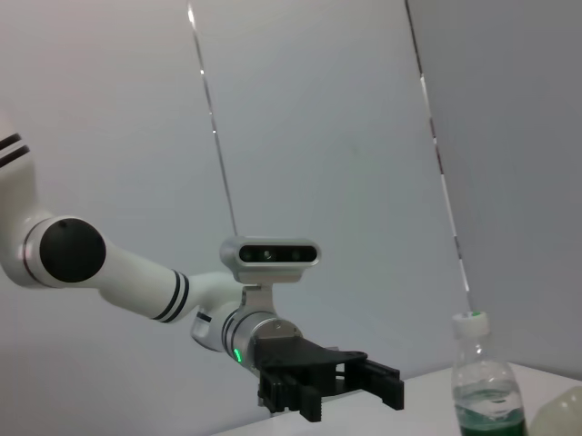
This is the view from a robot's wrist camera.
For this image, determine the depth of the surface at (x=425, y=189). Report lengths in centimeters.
Somewhere near 102.3cm.
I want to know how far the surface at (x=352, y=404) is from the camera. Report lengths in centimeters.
It's 91.1cm away.
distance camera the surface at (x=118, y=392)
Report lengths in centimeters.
86.6cm from the camera.
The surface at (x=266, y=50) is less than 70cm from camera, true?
No
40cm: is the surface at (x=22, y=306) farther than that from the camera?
Yes
